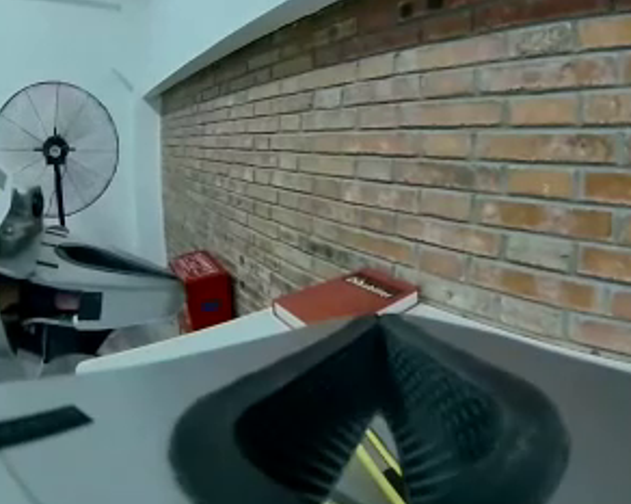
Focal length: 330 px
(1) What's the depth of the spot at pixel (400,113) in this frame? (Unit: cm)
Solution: 60.1 centimeters
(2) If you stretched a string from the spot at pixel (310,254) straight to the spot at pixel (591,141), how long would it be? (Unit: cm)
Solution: 75.0 centimeters
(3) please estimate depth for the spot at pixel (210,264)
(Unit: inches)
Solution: 60.2 inches
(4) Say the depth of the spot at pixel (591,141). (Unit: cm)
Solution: 34.3 centimeters
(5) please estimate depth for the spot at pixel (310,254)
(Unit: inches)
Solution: 37.8 inches
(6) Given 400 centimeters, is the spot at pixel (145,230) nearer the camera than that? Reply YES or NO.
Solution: YES
